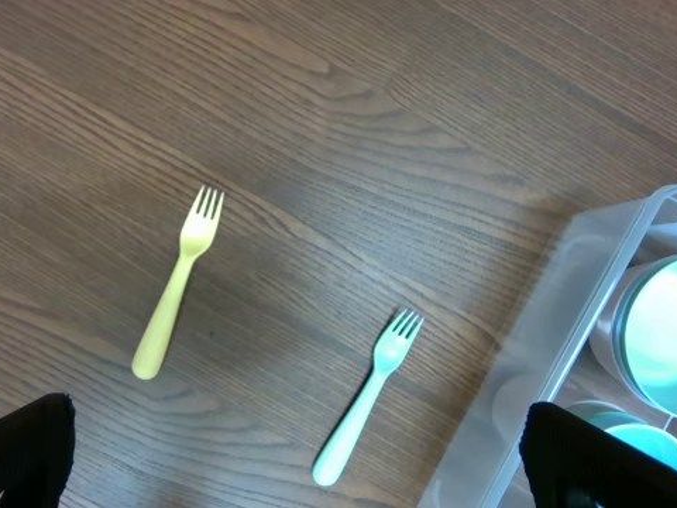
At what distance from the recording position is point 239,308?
1.198ft

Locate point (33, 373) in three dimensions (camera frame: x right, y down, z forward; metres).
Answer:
(-0.244, 0.095, 0.345)

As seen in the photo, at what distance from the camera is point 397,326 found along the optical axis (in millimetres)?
380

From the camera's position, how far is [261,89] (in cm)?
36.5

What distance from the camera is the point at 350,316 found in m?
0.377

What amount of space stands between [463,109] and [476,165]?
48 millimetres

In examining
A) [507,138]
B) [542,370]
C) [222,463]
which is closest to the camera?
[542,370]

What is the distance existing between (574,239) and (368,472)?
253 mm

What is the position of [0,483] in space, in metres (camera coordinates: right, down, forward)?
(-0.054, 0.037, 0.069)

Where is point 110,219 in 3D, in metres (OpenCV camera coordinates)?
(-0.181, -0.028, 0.351)

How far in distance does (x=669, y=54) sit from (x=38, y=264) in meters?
0.551

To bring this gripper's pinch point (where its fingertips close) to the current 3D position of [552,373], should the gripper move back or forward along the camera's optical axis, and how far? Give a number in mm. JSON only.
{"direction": "forward", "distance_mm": 223}

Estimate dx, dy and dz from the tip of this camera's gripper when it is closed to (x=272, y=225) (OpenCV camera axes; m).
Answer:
(-0.045, -0.057, 0.273)

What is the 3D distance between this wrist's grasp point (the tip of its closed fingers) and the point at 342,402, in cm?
29.6

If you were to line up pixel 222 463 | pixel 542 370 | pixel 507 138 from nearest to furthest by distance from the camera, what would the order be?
pixel 542 370, pixel 222 463, pixel 507 138

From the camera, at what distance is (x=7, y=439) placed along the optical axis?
70mm

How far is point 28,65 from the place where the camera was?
341 mm

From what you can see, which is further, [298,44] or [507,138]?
[507,138]

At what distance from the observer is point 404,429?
384mm

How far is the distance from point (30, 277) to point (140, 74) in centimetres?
18.4

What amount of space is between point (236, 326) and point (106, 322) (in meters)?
0.104

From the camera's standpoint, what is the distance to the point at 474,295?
39.0cm

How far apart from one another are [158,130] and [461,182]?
0.250 metres

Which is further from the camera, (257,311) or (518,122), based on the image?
(518,122)

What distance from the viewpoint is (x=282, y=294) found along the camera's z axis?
37.0cm

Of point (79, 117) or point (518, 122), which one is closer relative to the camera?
point (79, 117)

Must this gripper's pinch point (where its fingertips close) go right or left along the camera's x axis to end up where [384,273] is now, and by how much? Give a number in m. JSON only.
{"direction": "right", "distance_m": 0.045}
